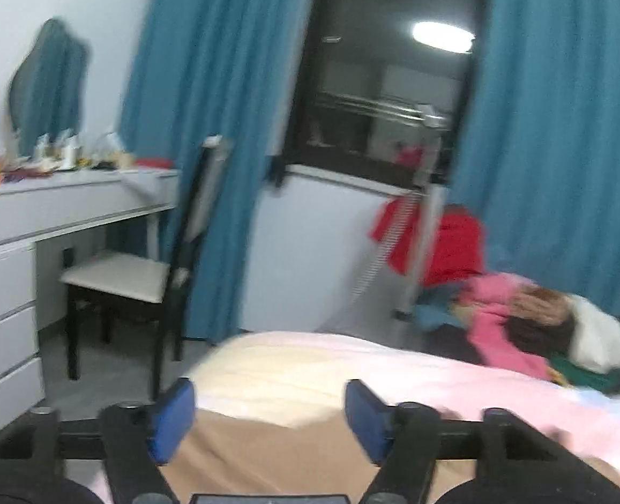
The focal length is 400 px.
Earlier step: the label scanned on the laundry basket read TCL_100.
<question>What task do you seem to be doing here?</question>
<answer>The task isn't clear, but my gripper is over a bed with a heap of clothes nearby, so it may involve handling fabric or laundry.</answer>
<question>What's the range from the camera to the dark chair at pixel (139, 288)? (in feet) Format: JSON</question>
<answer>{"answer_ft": 4.0}</answer>
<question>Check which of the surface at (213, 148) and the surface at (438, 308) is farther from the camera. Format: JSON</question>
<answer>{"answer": "surface at (438, 308)"}</answer>
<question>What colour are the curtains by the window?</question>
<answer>Teal blue</answer>
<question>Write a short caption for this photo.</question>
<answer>A blurry view past a gripper shows a bedroom with a bed, a chair, a white dressing table and a heap of clothes.</answer>
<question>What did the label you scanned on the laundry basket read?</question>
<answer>The label on the laundry basket read TCL_100.</answer>
